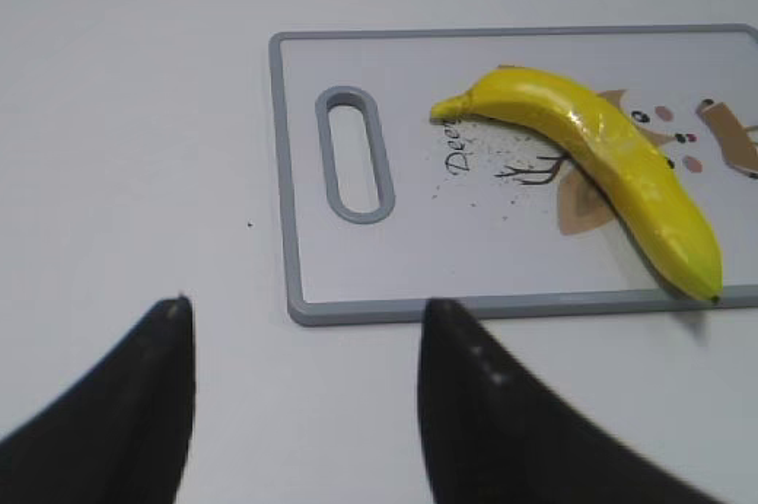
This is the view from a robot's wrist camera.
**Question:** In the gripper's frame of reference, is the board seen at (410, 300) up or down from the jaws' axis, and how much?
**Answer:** Down 12.8 cm

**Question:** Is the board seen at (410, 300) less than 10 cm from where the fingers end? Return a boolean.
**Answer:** False

